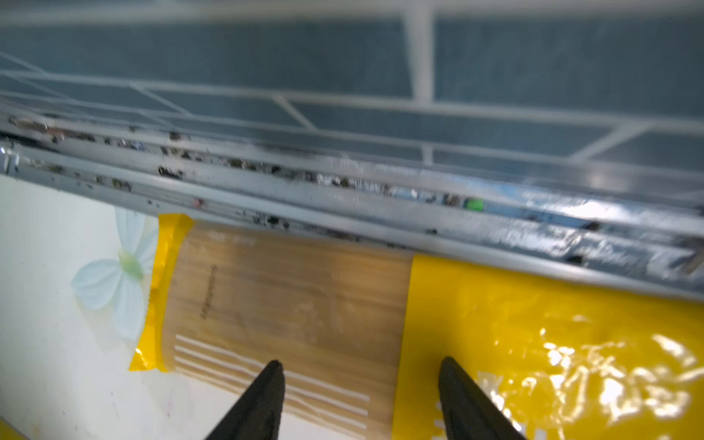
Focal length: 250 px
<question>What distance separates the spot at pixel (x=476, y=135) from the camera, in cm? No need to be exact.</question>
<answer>Roughly 10cm from the viewpoint.</answer>
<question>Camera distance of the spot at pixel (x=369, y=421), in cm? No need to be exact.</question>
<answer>Estimated at 10cm.</answer>
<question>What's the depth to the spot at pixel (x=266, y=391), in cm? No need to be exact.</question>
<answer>Approximately 8cm.</answer>
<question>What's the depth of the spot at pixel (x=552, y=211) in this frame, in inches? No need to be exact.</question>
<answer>Roughly 6in from the viewpoint.</answer>
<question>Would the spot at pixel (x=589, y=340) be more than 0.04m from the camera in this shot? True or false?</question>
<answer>true</answer>
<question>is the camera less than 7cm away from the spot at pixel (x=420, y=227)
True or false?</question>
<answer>false</answer>
